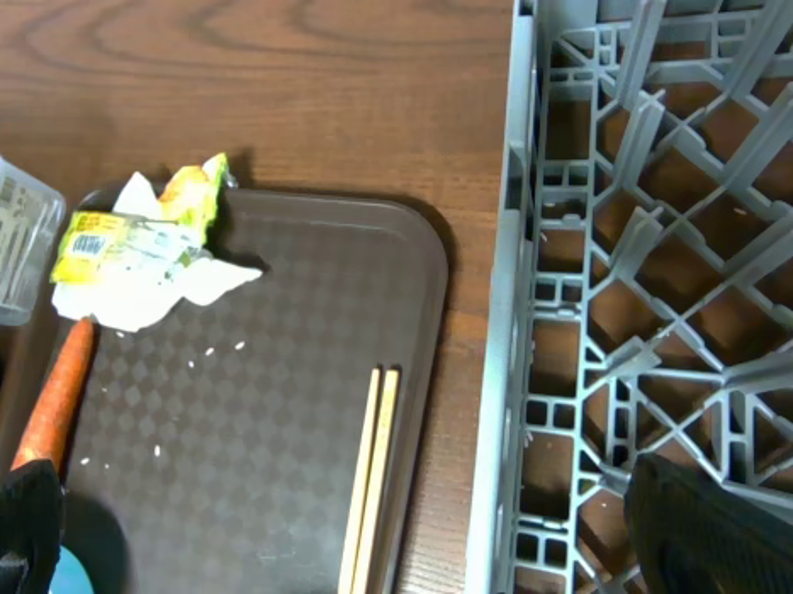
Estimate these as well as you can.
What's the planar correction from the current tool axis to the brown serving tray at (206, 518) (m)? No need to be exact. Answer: Move 0.09 meters to the left and 0.20 meters down.
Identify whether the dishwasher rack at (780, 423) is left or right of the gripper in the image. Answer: I'd say right.
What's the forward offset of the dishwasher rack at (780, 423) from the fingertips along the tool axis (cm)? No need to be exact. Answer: That'd be 14 centimeters.
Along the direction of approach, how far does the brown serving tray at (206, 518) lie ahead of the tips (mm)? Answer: Roughly 185 millimeters.
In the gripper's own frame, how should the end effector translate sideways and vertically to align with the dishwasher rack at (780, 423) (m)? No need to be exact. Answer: Aligning the claw with the dishwasher rack at (780, 423) in the gripper's frame takes 0.20 meters to the right and 0.08 meters down.
